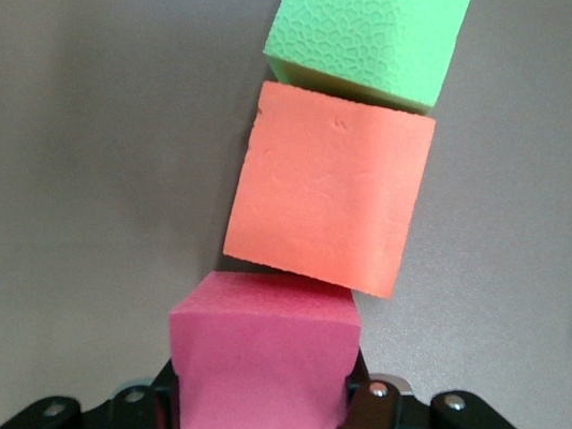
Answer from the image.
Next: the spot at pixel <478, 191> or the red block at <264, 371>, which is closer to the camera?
The red block at <264, 371>.
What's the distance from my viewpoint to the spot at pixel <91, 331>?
Roughly 8.2 inches.
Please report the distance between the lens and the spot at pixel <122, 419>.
Roughly 4.1 inches.
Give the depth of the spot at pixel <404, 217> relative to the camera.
Roughly 5.3 inches.
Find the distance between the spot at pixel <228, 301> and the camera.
Roughly 5.1 inches.
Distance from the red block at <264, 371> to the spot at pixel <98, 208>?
Roughly 5.1 inches.
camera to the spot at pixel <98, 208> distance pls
Roughly 8.1 inches.
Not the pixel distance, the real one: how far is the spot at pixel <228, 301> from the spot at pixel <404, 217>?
Roughly 2.5 inches.
